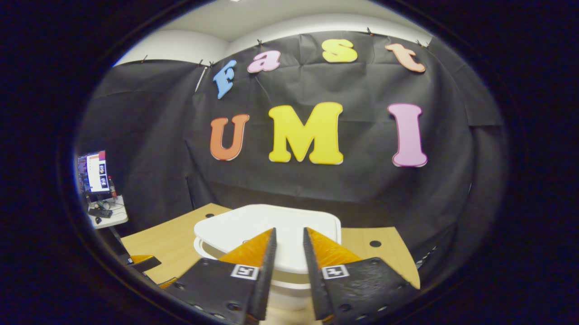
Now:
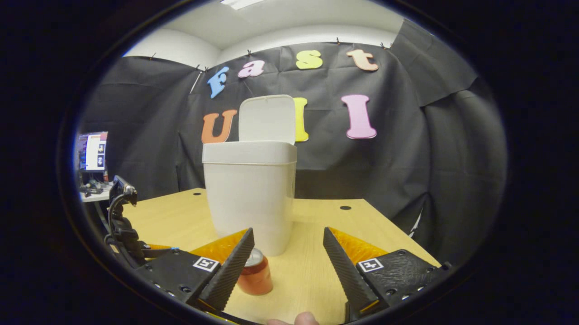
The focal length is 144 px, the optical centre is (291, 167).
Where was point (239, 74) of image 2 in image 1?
[249, 68]
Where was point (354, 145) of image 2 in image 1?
[399, 174]
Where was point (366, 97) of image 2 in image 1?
[418, 109]
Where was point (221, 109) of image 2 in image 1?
[231, 113]
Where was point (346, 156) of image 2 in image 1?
[387, 187]
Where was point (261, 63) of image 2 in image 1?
[276, 54]
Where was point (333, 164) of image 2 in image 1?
[371, 196]
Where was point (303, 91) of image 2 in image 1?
[335, 93]
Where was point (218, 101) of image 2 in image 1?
[227, 102]
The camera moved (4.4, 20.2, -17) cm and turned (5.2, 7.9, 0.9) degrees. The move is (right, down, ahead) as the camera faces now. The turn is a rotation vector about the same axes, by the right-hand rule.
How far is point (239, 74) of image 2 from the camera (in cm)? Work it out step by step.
Match in image 1: (249, 68)
Lens distortion: too large to triangulate
Depth by eye ~ 90.4 cm
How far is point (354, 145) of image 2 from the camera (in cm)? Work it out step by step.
Match in image 1: (399, 174)
Lens distortion: too large to triangulate
Depth by eye ~ 69.6 cm
